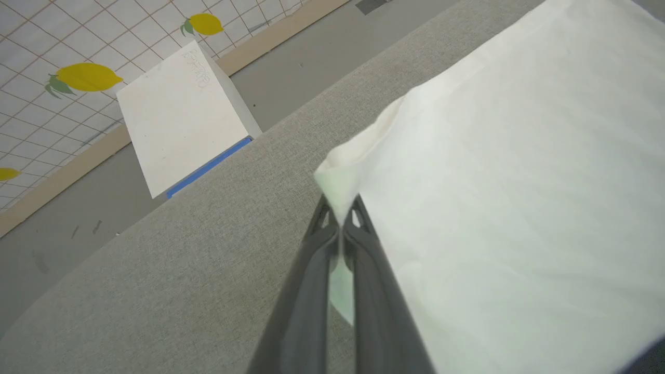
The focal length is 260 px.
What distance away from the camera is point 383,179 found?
0.183 metres

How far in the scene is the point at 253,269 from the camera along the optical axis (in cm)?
18.8

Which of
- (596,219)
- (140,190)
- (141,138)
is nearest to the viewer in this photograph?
(596,219)

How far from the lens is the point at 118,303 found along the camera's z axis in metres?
0.206

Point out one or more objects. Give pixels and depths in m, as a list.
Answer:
- garment (519,208): 0.169 m
- white box (182,115): 0.524 m
- grey table (208,270): 0.197 m

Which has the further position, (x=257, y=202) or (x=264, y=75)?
(x=264, y=75)

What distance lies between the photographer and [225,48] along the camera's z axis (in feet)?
2.085

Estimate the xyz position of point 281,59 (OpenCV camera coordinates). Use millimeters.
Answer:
(-138, -331, 706)

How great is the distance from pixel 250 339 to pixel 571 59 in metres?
0.319

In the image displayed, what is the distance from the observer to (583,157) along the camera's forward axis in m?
0.167

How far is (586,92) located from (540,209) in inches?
3.90

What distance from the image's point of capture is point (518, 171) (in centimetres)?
17.6

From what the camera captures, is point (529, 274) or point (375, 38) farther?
point (375, 38)

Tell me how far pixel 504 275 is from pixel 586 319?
0.162 feet

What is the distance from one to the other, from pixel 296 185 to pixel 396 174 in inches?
3.02

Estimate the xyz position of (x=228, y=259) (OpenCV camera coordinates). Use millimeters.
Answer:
(-79, 62, 195)

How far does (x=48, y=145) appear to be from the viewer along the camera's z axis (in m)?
0.570

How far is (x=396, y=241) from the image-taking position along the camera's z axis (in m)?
0.170
